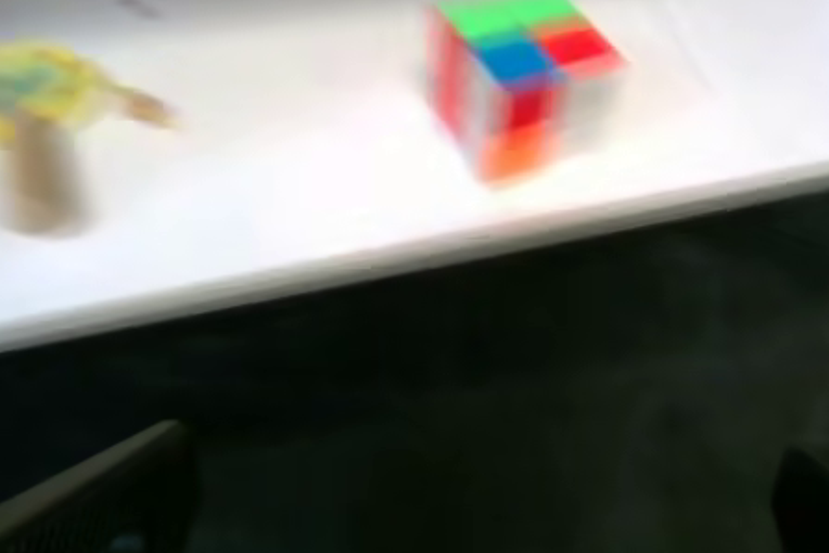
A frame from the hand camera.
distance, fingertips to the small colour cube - 14.4 cm
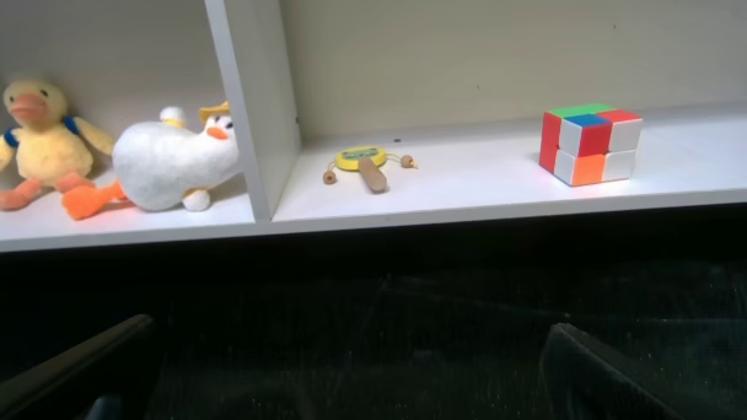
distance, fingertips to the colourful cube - 27.4 cm
